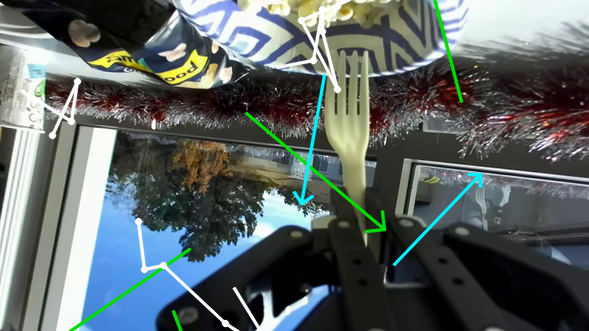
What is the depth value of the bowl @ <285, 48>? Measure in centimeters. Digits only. 21.4
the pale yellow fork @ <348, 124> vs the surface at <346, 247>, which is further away pale yellow fork @ <348, 124>
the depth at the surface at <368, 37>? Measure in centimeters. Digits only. 20.3
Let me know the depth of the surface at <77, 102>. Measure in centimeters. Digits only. 72.3
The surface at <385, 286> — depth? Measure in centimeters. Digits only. 8.9
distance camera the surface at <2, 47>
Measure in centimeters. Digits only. 48.2
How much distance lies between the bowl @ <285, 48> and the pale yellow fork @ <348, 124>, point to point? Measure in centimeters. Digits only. 8.2
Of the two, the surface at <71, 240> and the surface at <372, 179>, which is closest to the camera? surface at <372, 179>
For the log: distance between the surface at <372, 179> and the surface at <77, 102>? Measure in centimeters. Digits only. 63.9
